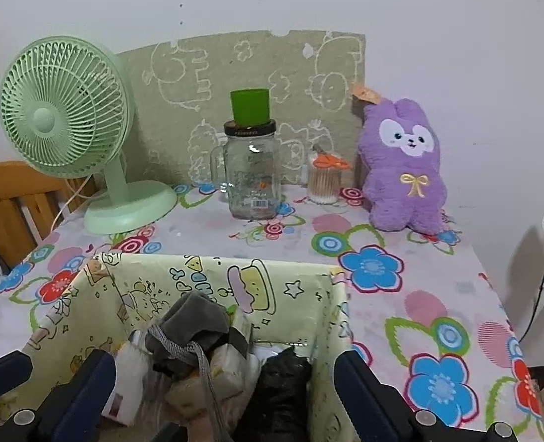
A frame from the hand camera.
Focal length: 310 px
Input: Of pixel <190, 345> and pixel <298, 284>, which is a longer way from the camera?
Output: pixel <298, 284>
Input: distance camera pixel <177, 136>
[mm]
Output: 550 millimetres
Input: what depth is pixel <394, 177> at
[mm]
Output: 413 millimetres
